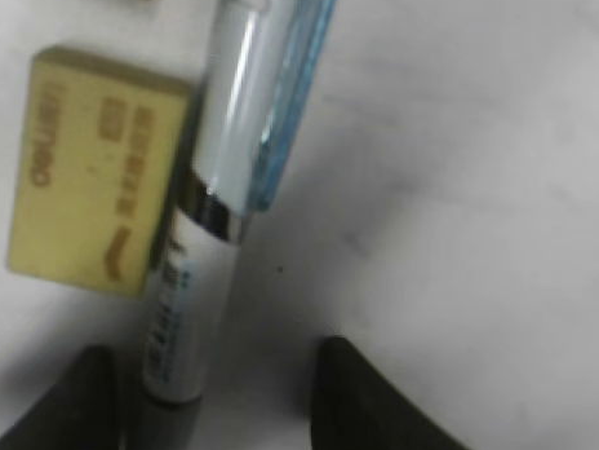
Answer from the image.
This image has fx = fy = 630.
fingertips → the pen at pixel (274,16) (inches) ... 2.7
